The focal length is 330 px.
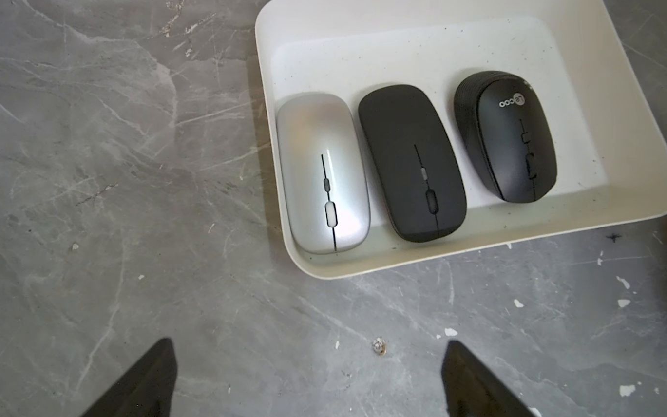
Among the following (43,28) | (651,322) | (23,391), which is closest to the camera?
(23,391)

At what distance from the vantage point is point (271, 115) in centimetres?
23.5

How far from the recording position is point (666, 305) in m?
0.268

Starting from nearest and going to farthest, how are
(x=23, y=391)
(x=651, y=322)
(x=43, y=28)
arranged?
(x=23, y=391)
(x=43, y=28)
(x=651, y=322)

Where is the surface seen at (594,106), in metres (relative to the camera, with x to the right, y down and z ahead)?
(0.213, -0.081, 0.284)

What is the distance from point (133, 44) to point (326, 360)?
267 mm

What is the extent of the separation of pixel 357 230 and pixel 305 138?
0.069 meters

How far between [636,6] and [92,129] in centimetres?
48.6

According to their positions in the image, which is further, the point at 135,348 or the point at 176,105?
the point at 176,105

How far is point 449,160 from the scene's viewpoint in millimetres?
236

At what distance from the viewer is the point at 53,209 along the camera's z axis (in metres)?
0.212

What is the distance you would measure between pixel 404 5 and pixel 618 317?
0.265 meters

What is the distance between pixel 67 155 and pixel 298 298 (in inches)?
7.63

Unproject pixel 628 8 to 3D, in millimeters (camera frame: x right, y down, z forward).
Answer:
(271, -175, 313)

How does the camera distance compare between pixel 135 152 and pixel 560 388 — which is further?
pixel 560 388

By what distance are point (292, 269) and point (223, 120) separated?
0.117 m

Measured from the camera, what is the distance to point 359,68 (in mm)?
263

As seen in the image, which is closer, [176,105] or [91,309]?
[91,309]

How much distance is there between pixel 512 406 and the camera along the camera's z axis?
7.7cm

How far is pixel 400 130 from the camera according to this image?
0.236 m

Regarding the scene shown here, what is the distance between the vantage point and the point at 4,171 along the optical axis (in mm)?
210

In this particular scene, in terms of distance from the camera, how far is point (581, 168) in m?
0.277

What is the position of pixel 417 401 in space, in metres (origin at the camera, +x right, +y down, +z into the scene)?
(0.053, 0.116, 0.231)
